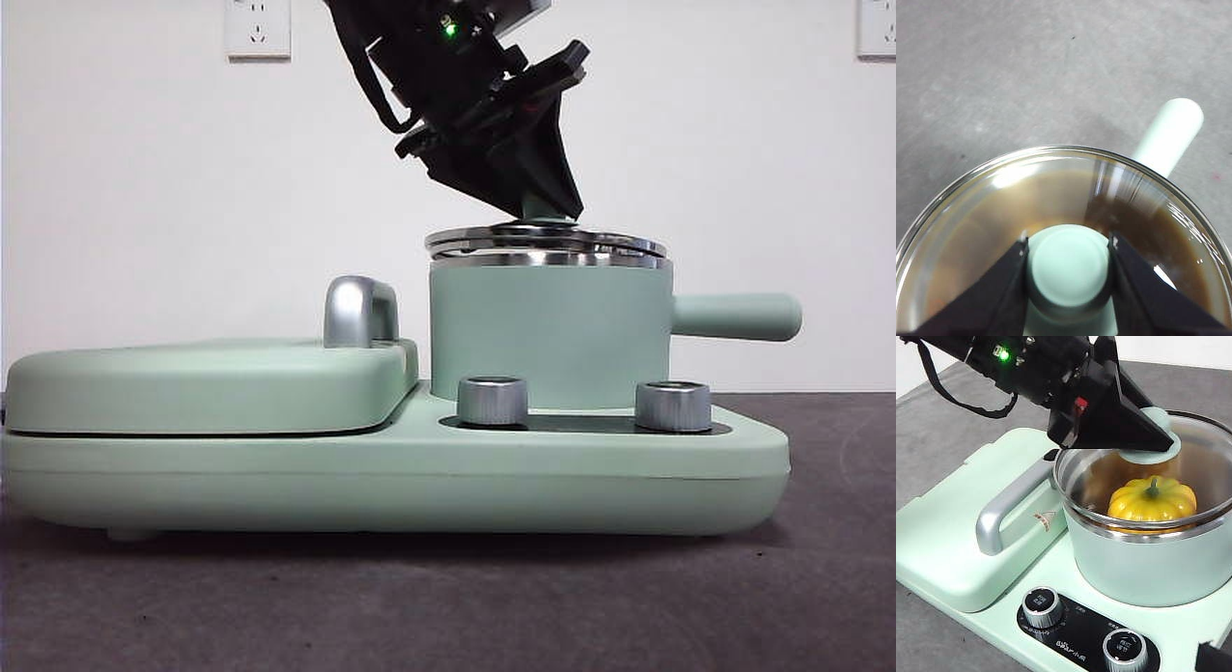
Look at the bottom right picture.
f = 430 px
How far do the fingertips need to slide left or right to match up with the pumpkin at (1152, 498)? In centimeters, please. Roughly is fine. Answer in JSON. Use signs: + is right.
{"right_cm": 11}
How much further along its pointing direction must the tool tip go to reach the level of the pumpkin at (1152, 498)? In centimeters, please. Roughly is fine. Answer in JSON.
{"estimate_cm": 28}
